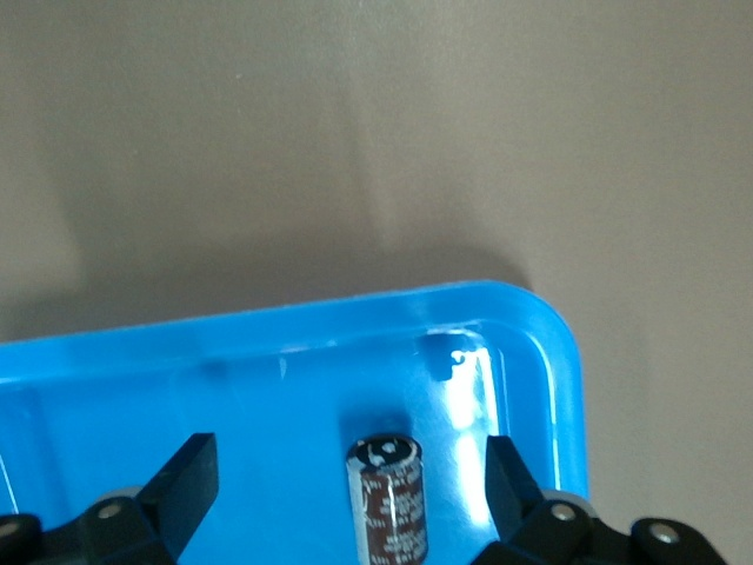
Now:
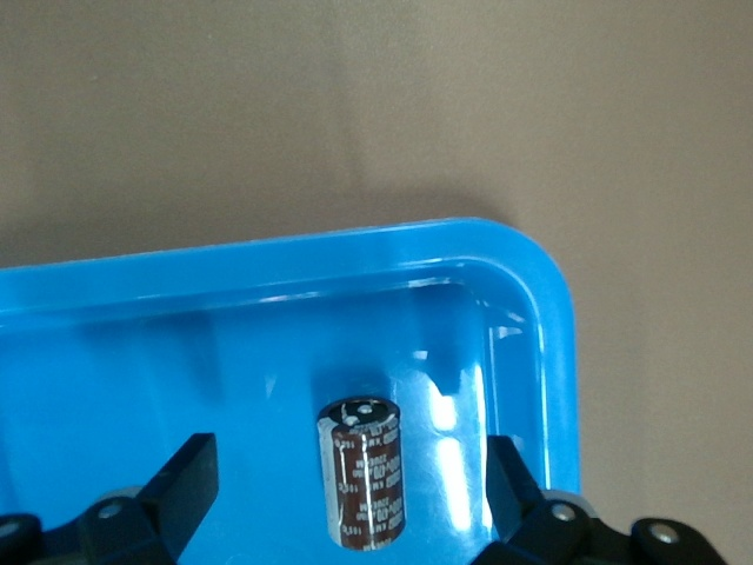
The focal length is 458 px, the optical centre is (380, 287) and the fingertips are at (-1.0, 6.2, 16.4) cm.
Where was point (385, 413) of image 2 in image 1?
[407, 452]
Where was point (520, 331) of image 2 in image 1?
[531, 377]
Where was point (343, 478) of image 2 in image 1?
[371, 514]
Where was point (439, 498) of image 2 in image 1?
[459, 524]
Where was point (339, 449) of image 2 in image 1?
[367, 488]
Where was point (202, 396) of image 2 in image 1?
[234, 431]
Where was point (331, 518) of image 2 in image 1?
[361, 548]
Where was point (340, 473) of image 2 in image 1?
[369, 510]
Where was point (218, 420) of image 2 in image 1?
[251, 456]
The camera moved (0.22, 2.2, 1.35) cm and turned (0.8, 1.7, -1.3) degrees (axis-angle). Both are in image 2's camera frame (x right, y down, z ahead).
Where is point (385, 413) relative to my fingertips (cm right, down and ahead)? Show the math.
In image 1: (407, 452)
Lens distortion: small
Corrected for the turn = (407, 452) rotated by (-0.8, -1.7, 1.3) degrees = (390, 459)
Shift in y = 459 - 413 = 46 px
Pixels from centre = 459 - 287 = 172 px
Depth = (focal length · move down - pixels from centre · move ahead) / shift = (458 · 2.2 - 172 · 1.35) / 46 = (1007.6 - 232.2) / 46 = 775.4 / 46 = 16.9 cm
Right of the camera = (x - centre x) · depth / focal length = (385 - 380) · 16.9 / 458 = 0.2 cm
Down from the camera = (y - centre y) · depth / focal length = (413 - 287) · 16.9 / 458 = 4.6 cm
Offset = (right, down, depth) - fingertips = (0.2, 4.6, 16.9) - (-1.0, 6.2, 16.4) = (1.2, -1.6, 0.5) cm
Is that point where the fingertips would close? maybe
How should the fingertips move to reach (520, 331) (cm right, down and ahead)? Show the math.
In image 1: (531, 377)
Lens distortion: small
Corrected for the turn = (531, 377) rotated by (-0.8, -1.7, 1.3) degrees = (514, 386)
Shift in y = 386 - 331 = 55 px
Pixels from centre = 386 - 287 = 99 px
Depth = (focal length · move down - pixels from centre · move ahead) / shift = (458 · 2.2 - 99 · 1.35) / 55 = (1007.6 - 133.65) / 55 = 873.95 / 55 = 15.9 cm
Right of the camera = (x - centre x) · depth / focal length = (520 - 380) · 15.9 / 458 = 4.9 cm
Down from the camera = (y - centre y) · depth / focal length = (331 - 287) · 15.9 / 458 = 1.5 cm
Offset = (right, down, depth) - fingertips = (4.9, 1.5, 15.9) - (-1.0, 6.2, 16.4) = (5.9, -4.7, -0.5) cm
Is that point where the fingertips would close? no
